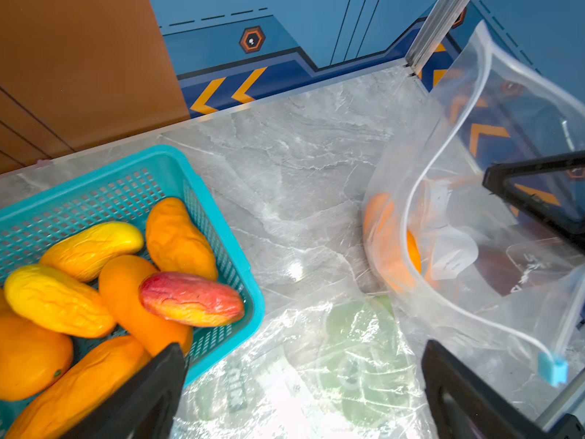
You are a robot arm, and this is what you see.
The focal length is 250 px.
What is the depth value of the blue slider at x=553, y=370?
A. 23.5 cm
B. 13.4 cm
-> B. 13.4 cm
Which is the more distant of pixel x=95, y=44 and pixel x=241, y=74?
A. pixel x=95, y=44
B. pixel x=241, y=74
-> B. pixel x=241, y=74
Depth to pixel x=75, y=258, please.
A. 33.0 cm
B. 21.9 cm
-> A. 33.0 cm
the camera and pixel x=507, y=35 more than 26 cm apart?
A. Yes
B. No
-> A. Yes
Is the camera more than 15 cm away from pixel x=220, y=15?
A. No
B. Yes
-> B. Yes
